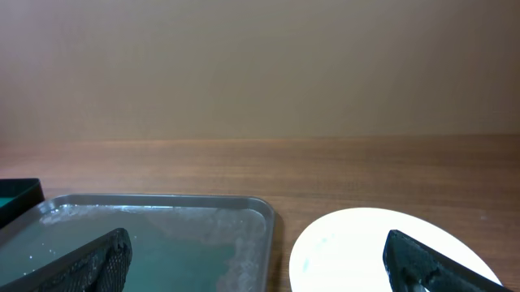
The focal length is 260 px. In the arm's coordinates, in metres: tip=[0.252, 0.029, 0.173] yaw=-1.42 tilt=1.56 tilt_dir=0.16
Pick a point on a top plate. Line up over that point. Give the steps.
Top plate: at (366, 248)
Spot straight below the gripper: below the image
Offset right in the image: about 0.112 m
Offset up in the image: about 0.158 m
Image right, in the arm's axes = (cos(yaw), sin(yaw)) = (cos(-1.42), sin(-1.42)) = (0.150, -0.989)
Image up, in the arm's axes = (-sin(yaw), cos(yaw)) = (0.989, 0.150)
Move = offset right * image right + offset up * image up = 0.112 * (0.150, -0.989) + 0.158 * (0.989, 0.150) = (0.173, -0.087) m
New position = tip + move = (0.252, 0.029) + (0.173, -0.087) = (0.425, -0.058) m
Length of the move = sqrt(0.173^2 + (-0.087)^2) = 0.194 m
Lined up before moving (within 0.02 m)? 0.194 >= 0.02, so no
